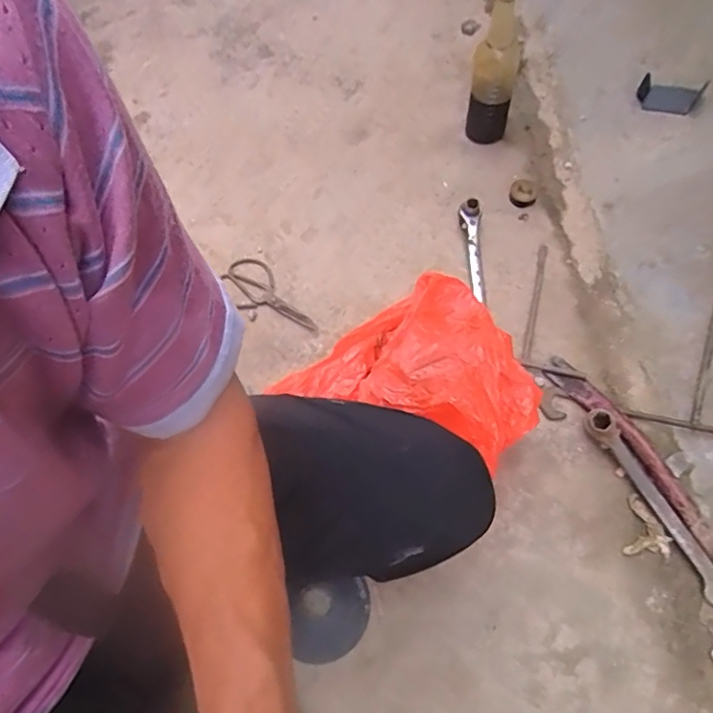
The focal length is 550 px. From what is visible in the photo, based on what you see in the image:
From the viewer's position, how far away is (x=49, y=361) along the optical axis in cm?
24.9

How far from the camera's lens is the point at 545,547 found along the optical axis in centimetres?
73.1

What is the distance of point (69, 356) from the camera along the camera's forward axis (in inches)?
9.56

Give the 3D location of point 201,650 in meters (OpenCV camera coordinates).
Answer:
(-0.085, 0.161, 0.298)

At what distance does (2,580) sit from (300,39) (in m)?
1.32

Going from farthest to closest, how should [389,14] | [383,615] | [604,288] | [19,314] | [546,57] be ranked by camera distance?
[389,14]
[546,57]
[604,288]
[383,615]
[19,314]

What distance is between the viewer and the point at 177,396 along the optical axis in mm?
330

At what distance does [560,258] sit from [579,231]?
0.08 metres

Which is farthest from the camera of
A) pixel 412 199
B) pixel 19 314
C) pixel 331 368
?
pixel 412 199

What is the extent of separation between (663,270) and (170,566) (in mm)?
873

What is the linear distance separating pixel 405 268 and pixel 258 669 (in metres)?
0.75

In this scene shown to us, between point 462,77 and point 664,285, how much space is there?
1.992 feet

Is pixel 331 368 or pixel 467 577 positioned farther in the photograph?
pixel 331 368

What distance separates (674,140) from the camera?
999 millimetres

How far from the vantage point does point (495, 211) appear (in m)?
1.03

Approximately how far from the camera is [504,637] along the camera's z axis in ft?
2.23

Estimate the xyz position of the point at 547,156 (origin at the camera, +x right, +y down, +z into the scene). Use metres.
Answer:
(0.370, -0.388, 1.094)

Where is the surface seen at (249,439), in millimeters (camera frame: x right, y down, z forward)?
(-72, 56, 367)

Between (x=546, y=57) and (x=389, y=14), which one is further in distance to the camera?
(x=389, y=14)

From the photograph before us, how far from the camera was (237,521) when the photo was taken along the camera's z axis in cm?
33.2

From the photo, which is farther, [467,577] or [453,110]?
[453,110]

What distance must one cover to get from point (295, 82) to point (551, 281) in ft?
2.35

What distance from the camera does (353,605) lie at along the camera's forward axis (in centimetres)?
70.0
